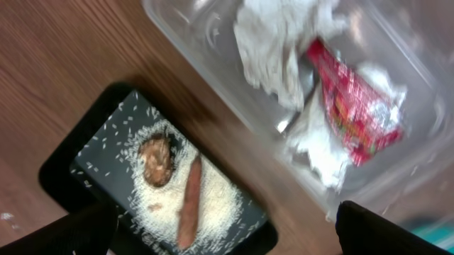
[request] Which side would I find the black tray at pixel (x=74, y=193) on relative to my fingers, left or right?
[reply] Relative to my fingers, the black tray at pixel (x=74, y=193) is on my left.
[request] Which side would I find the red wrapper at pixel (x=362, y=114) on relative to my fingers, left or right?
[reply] Relative to my fingers, the red wrapper at pixel (x=362, y=114) is on my right.
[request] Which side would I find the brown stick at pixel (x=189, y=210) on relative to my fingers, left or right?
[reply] Relative to my fingers, the brown stick at pixel (x=189, y=210) is on my left.
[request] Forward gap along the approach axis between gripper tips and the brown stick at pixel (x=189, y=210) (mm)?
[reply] In the pointing direction, the distance still to close between the jaws and the brown stick at pixel (x=189, y=210) is 146 millimeters.
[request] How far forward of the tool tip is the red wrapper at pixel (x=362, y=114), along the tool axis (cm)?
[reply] The remaining forward travel before the fingers are even with the red wrapper at pixel (x=362, y=114) is 14.7 centimeters.
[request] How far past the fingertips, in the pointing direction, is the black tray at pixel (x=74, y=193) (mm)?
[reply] Only counting the approach direction, the black tray at pixel (x=74, y=193) is forward of the fingertip plane by 176 millimeters.
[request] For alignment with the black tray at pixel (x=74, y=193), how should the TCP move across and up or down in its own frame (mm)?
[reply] The alignment correction needed for the black tray at pixel (x=74, y=193) in the gripper frame is 214 millimeters to the left and 151 millimeters down.
